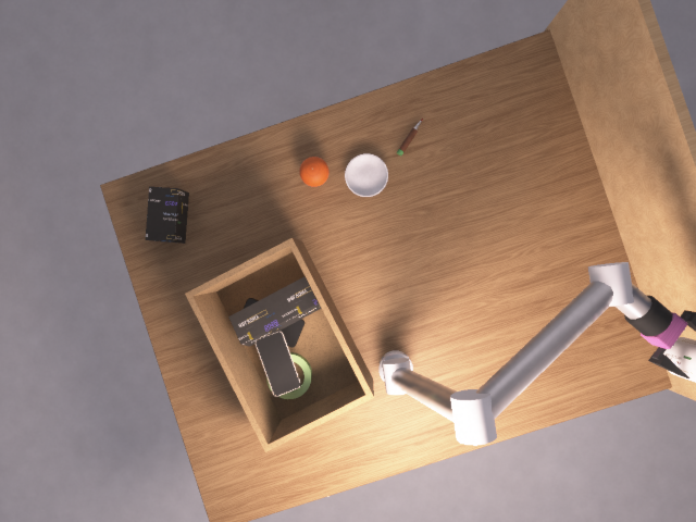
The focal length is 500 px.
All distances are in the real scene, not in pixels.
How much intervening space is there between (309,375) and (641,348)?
80.0 cm

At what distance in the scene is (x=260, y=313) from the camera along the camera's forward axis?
115.1 cm

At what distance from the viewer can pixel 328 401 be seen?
1.160 metres

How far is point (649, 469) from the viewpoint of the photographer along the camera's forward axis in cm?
201.3

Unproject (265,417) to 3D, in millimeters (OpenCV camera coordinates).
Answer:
(-186, 354, 1131)

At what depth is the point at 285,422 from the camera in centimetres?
117.8

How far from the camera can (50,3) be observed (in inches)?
83.38

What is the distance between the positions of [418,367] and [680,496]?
5.153ft

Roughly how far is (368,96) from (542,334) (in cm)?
71.8

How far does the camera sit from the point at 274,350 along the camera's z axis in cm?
116.5

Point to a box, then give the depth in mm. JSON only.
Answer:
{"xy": [274, 312], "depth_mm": 1148}

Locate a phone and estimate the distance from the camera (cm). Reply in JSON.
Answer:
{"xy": [277, 363], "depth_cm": 116.3}

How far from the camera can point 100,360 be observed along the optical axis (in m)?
2.103

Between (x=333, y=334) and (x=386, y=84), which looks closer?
(x=333, y=334)

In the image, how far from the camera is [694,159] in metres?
0.873

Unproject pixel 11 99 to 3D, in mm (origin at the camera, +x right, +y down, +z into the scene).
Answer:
(-1434, -688, 2123)

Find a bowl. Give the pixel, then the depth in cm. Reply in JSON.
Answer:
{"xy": [367, 175], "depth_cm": 122.0}

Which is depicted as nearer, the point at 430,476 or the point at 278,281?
the point at 278,281

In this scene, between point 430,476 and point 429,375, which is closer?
point 429,375

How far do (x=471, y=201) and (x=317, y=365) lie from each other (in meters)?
0.551
